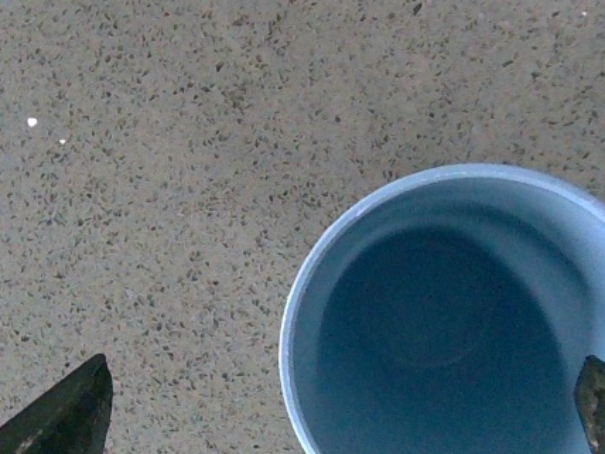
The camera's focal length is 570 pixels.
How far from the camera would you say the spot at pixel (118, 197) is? About 228 mm
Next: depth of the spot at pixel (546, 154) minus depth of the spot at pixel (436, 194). About 83 mm
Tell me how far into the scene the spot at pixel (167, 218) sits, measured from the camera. About 225 mm
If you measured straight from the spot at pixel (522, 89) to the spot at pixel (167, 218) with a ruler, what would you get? About 144 mm
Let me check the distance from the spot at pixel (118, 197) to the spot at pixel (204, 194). About 36 mm
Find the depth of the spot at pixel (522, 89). About 214 mm
